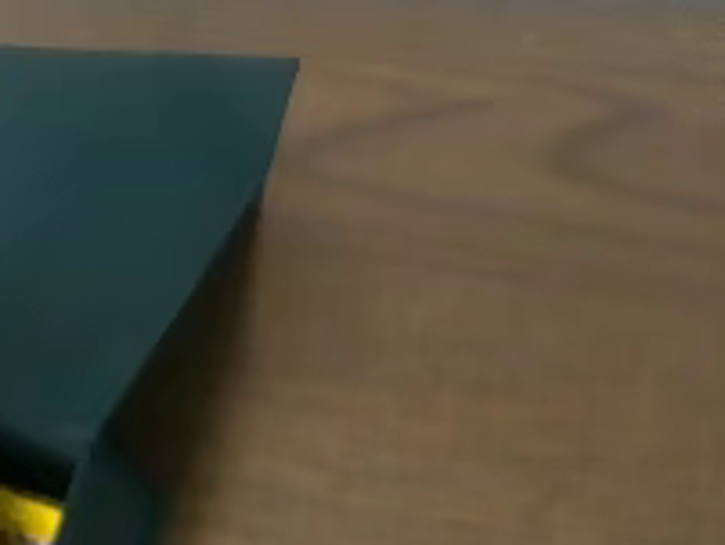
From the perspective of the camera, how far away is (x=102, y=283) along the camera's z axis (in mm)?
537

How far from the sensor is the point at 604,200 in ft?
1.820

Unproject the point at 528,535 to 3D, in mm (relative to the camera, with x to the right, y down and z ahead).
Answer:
(66, 108, 492)

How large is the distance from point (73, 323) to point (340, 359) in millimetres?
124

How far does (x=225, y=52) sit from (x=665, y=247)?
0.847ft

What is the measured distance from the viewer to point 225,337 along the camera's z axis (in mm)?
564

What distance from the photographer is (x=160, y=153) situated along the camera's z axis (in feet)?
2.025

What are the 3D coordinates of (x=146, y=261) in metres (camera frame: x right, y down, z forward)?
(-0.103, -0.005, 0.547)

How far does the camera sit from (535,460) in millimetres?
506

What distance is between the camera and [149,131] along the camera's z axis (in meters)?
0.628

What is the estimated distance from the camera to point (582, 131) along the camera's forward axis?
573 mm

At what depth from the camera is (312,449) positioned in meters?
0.529

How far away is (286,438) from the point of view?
21.04 inches

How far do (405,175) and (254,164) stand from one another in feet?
0.258

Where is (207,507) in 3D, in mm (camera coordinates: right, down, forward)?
(-72, 107, 526)

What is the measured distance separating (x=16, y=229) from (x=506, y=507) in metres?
0.277
